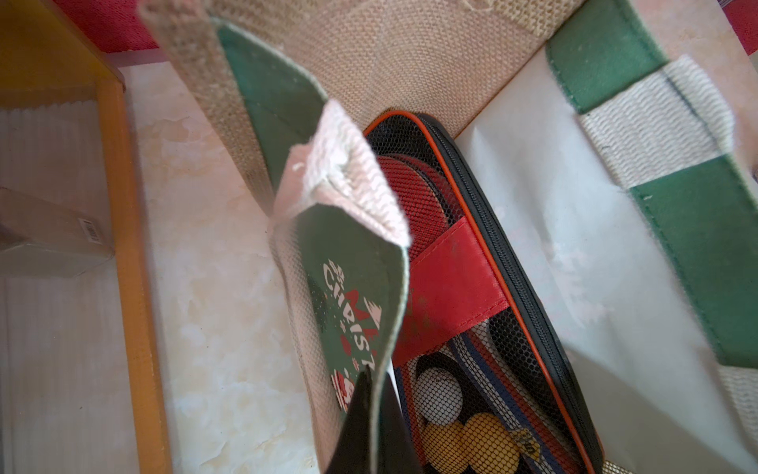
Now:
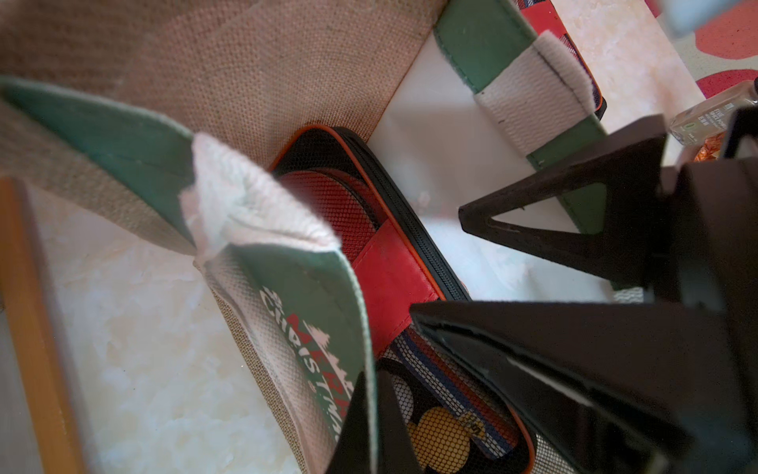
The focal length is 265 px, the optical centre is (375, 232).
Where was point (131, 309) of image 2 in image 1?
[212, 274]
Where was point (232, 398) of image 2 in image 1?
[290, 372]
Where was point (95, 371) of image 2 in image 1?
[176, 325]
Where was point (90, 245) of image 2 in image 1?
[183, 211]
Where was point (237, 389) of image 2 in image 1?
[296, 365]
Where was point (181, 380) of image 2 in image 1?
[248, 347]
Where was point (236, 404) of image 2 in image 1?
[293, 378]
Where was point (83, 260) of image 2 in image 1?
[176, 223]
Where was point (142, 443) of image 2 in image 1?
[209, 398]
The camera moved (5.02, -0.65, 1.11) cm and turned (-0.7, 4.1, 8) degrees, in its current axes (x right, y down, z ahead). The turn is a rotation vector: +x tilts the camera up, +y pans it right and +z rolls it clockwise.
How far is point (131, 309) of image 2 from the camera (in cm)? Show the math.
Same point in image 1: (212, 274)
Lens distortion: small
Without the rotation = (212, 274) rotated by (0.7, -4.1, -8) degrees = (193, 297)
Disparity in x = 193 − 131 = 62 px
Pixels from centre = 193 − 375 = -182 px
Depth = (focal length × move right − pixels from centre × move ahead) ÷ disparity = (265 × 5.02 − (-182) × 1.11) ÷ 62 = (1330.3 − (-202.02)) ÷ 62 = 1532.32 ÷ 62 = 24.7 cm
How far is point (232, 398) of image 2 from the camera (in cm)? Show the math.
Same point in image 1: (290, 372)
Lens distortion: small, but non-square pixels can throw off triangulation
Estimated depth ≈ 25.0 cm
